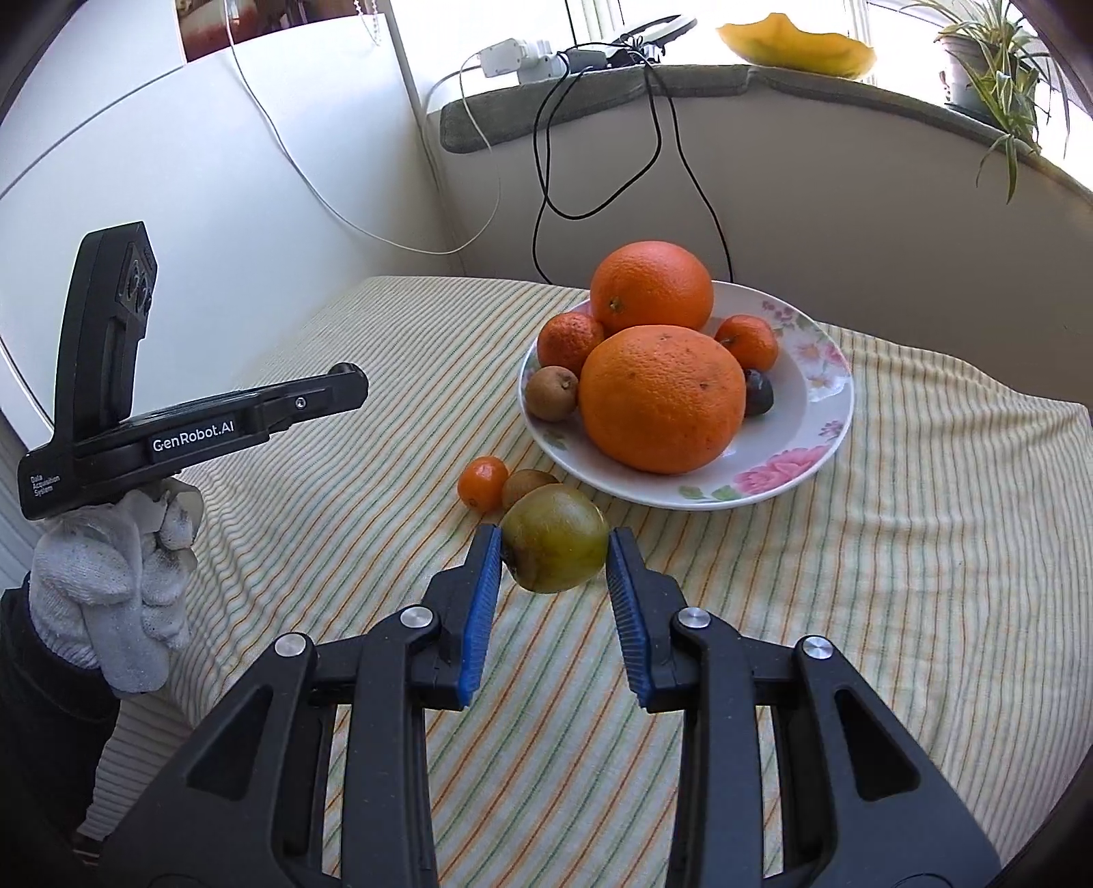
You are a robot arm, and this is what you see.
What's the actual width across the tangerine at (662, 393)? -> About 6.8 centimeters.
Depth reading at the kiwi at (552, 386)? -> About 18.5 centimeters.
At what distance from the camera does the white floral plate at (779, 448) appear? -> About 17.1 centimeters.
